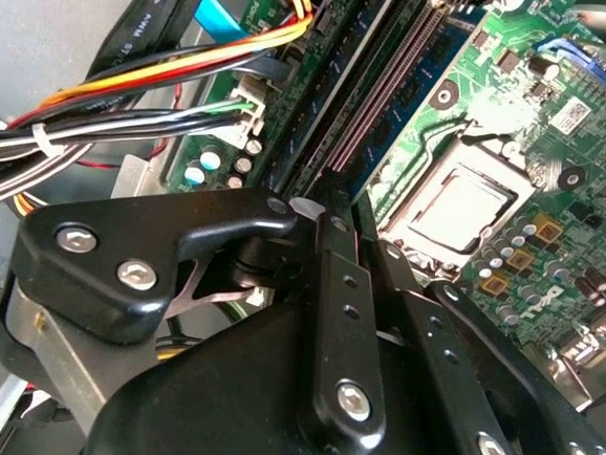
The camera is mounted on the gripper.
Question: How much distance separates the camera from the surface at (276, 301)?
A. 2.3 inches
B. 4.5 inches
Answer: B. 4.5 inches

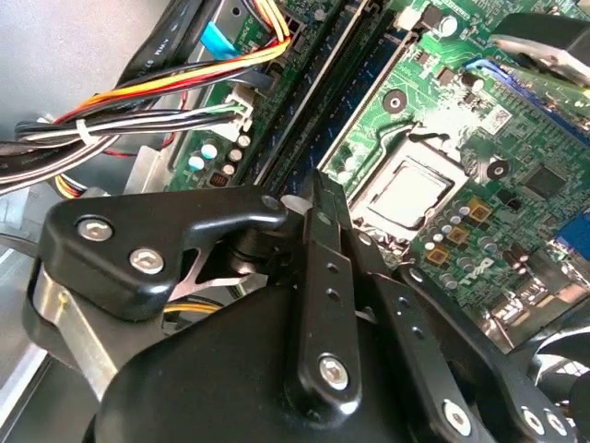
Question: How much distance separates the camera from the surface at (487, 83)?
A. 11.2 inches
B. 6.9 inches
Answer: B. 6.9 inches

